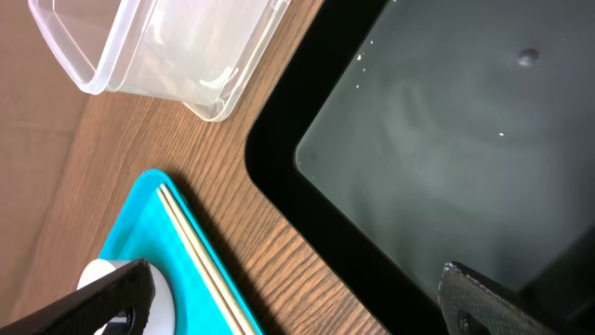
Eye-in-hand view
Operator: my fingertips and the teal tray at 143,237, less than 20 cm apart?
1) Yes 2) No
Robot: 2) No
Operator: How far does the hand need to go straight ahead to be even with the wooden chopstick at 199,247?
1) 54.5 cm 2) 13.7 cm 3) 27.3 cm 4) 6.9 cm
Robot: 2) 13.7 cm
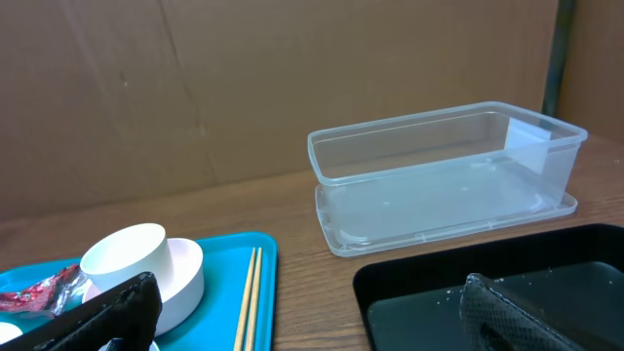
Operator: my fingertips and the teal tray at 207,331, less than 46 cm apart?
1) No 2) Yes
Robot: 2) Yes
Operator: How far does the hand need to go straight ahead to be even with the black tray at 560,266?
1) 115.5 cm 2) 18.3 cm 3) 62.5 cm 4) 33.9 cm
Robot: 2) 18.3 cm
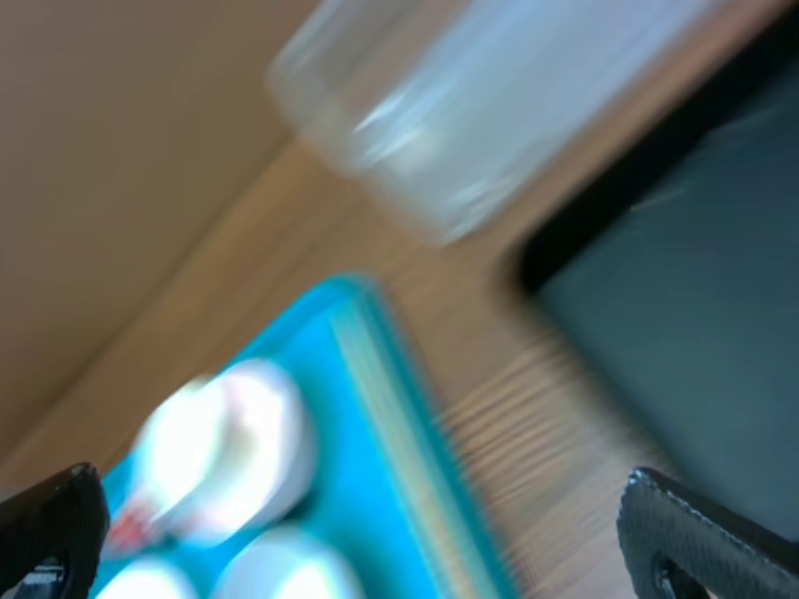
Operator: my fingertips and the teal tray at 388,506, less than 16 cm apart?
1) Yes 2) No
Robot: 2) No
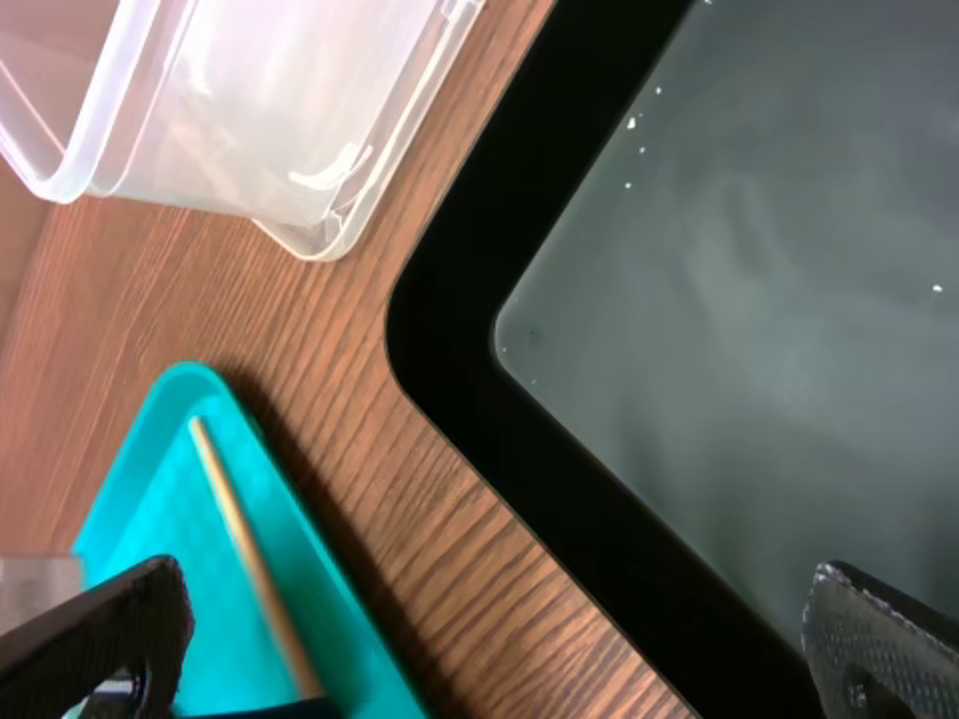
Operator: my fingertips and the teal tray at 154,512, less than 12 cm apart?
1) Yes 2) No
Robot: 2) No
